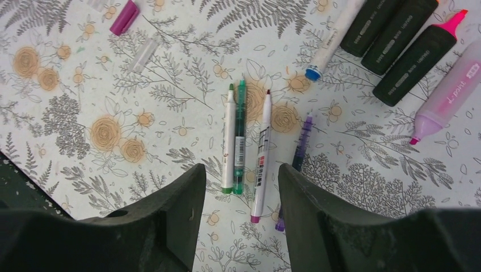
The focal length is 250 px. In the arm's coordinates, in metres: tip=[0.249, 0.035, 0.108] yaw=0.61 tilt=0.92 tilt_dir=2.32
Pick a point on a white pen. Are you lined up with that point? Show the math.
White pen: pixel (264, 135)
Spot straight below the gripper: (260, 160)
Gap right in the picture ≈ 0.004 m
Gap up in the picture ≈ 0.024 m
Picture right, in the arm's axes = (cos(yaw), sin(yaw)) = (cos(0.61), sin(0.61)) = (0.820, 0.573)
Picture up, in the arm's axes = (-sin(yaw), cos(yaw)) = (-0.573, 0.820)
Move = gap right · picture right + gap up · picture up = 0.004 · (0.820, 0.573) + 0.024 · (-0.573, 0.820) = (-0.010, 0.022) m
New position = tip + move = (0.249, 0.035) + (-0.010, 0.022) = (0.239, 0.057) m
Distance to move = √((-0.010)² + 0.022²) = 0.024 m
Lined up (within 0.02 m)? 0.024 ≥ 0.02, so no
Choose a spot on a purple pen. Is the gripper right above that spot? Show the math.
Purple pen: pixel (301, 147)
Spot straight below the gripper: (260, 160)
Gap right in the picture ≈ 0.039 m
Gap up in the picture ≈ 0.013 m
Picture right, in the arm's axes = (cos(yaw), sin(yaw)) = (cos(0.61), sin(0.61)) = (0.820, 0.573)
Picture up, in the arm's axes = (-sin(yaw), cos(yaw)) = (-0.573, 0.820)
Move = gap right · picture right + gap up · picture up = 0.039 · (0.820, 0.573) + 0.013 · (-0.573, 0.820) = (0.025, 0.033) m
New position = tip + move = (0.249, 0.035) + (0.025, 0.033) = (0.274, 0.068) m
Distance to move = √(0.025² + 0.033²) = 0.041 m
Lined up (within 0.02 m)? 0.041 ≥ 0.02, so no
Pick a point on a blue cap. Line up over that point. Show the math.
Blue cap: pixel (313, 75)
Spot straight below the gripper: (260, 160)
Gap right in the picture ≈ 0.052 m
Gap up in the picture ≈ 0.081 m
Picture right, in the arm's axes = (cos(yaw), sin(yaw)) = (cos(0.61), sin(0.61)) = (0.820, 0.573)
Picture up, in the arm's axes = (-sin(yaw), cos(yaw)) = (-0.573, 0.820)
Move = gap right · picture right + gap up · picture up = 0.052 · (0.820, 0.573) + 0.081 · (-0.573, 0.820) = (-0.004, 0.096) m
New position = tip + move = (0.249, 0.035) + (-0.004, 0.096) = (0.245, 0.131) m
Distance to move = √((-0.004)² + 0.096²) = 0.096 m
Lined up already (within 0.02 m)? 0.096 ≥ 0.02, so no
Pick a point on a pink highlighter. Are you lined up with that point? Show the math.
Pink highlighter: pixel (458, 85)
Spot straight below the gripper: (260, 160)
Gap right in the picture ≈ 0.171 m
Gap up in the picture ≈ 0.065 m
Picture right, in the arm's axes = (cos(yaw), sin(yaw)) = (cos(0.61), sin(0.61)) = (0.820, 0.573)
Picture up, in the arm's axes = (-sin(yaw), cos(yaw)) = (-0.573, 0.820)
Move = gap right · picture right + gap up · picture up = 0.171 · (0.820, 0.573) + 0.065 · (-0.573, 0.820) = (0.103, 0.151) m
New position = tip + move = (0.249, 0.035) + (0.103, 0.151) = (0.352, 0.186) m
Distance to move = √(0.103² + 0.151²) = 0.183 m
Lined up (within 0.02 m)? 0.183 ≥ 0.02, so no
